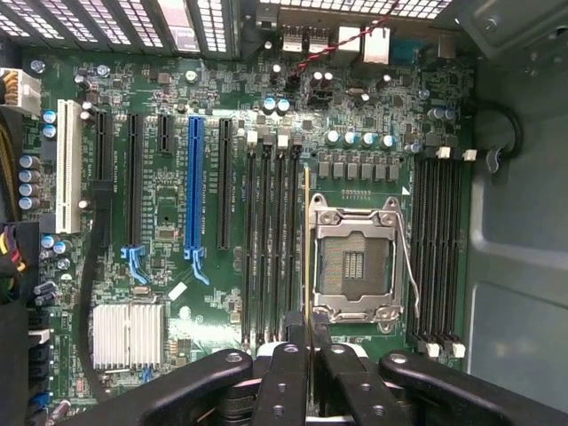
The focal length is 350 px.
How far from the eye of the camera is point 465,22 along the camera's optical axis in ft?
0.68

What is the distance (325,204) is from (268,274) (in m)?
0.07

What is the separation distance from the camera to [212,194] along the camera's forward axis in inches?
9.71

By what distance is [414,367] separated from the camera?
0.315 ft

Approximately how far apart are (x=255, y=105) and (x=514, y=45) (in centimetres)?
16.1

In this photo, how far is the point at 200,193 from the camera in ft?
0.80

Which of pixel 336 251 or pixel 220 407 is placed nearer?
pixel 220 407

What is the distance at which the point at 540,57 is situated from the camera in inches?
8.02

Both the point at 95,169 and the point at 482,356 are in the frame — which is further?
the point at 482,356

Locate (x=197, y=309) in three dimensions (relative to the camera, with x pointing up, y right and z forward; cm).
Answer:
(-6.5, -6.1, 24.8)

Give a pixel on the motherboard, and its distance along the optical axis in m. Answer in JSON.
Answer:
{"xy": [169, 204], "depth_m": 0.244}

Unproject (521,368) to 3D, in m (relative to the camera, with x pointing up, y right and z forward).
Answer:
(-0.096, 0.150, 0.218)

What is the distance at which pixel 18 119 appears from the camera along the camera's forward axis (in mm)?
226

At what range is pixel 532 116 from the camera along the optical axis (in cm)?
21.5

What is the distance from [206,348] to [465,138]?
249 millimetres

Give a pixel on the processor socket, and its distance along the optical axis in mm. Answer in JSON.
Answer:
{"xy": [353, 262], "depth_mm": 257}

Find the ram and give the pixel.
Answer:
(307,257)

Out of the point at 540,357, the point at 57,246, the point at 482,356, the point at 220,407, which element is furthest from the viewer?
the point at 482,356

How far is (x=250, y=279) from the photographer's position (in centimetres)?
24.9

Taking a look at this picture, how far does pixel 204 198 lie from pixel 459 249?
195 millimetres
